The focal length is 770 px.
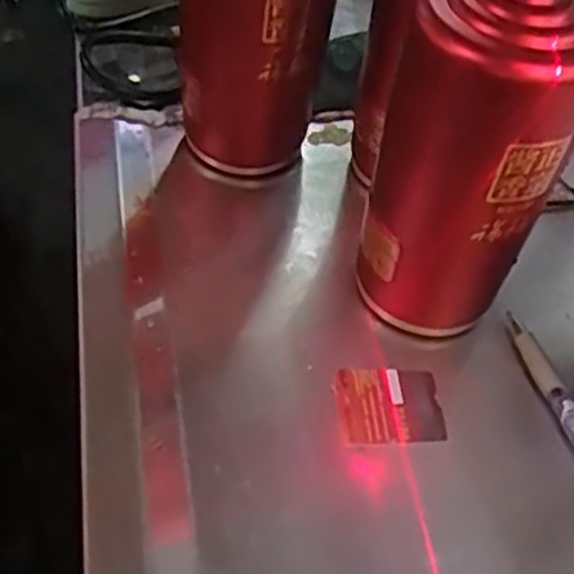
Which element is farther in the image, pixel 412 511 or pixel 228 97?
pixel 228 97

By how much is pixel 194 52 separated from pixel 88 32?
0.102 metres

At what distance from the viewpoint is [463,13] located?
0.992ft

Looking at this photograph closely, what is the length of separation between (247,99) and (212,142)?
1.66 inches

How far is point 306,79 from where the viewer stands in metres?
0.429

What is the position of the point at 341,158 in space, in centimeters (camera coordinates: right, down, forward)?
(3.5, -8.2, 48.7)

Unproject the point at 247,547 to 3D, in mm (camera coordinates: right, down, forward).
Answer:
(-16, 107, 322)

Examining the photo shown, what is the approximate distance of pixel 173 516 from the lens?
0.539m

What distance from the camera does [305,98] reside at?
1.439 feet

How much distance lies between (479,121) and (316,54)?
136mm

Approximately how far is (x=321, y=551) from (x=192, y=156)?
0.241 metres

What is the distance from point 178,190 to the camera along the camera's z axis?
47.4cm

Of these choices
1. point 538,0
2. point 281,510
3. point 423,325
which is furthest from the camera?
point 423,325

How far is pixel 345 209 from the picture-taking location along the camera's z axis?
47.8cm

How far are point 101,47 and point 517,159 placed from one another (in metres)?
0.299

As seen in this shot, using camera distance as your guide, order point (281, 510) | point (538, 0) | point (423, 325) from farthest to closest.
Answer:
point (423, 325) → point (281, 510) → point (538, 0)

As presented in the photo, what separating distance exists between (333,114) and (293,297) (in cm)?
14.6

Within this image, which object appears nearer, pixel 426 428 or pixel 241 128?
pixel 426 428

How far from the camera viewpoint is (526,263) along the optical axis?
1.678 feet

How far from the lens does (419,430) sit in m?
0.365

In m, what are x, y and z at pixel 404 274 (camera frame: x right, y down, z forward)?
(0.057, -0.006, 0.374)

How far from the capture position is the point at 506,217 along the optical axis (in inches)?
13.21

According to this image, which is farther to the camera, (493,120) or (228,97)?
(228,97)
